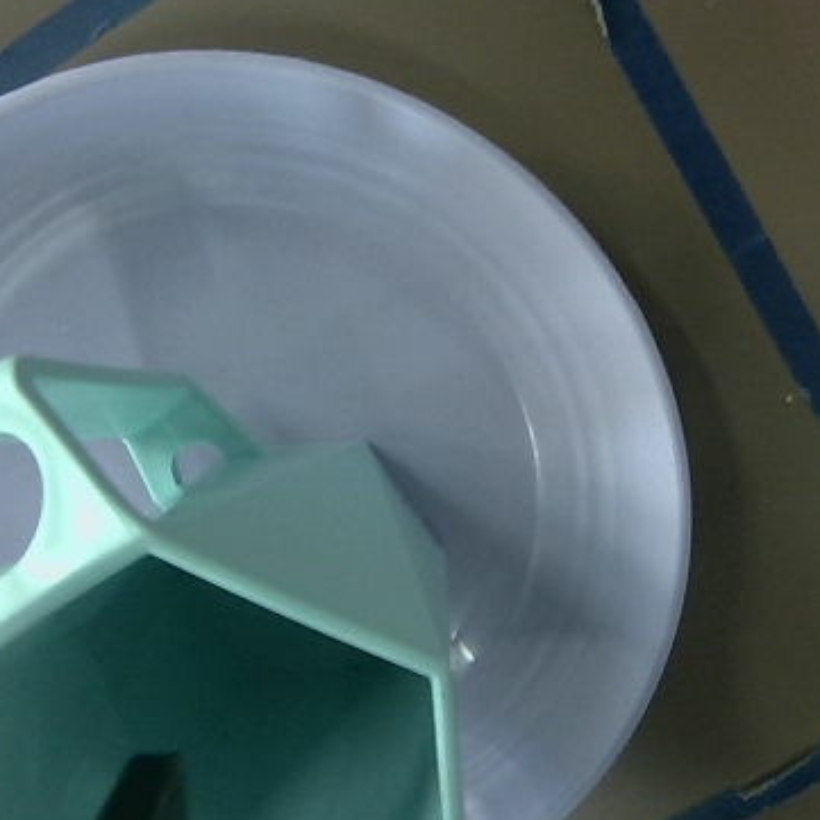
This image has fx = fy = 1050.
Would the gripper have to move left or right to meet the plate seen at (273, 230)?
Left for the plate seen at (273, 230).
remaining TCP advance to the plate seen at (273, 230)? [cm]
Roughly 8 cm.
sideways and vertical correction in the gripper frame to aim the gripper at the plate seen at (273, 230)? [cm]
You'd move 5 cm to the left and 9 cm up.
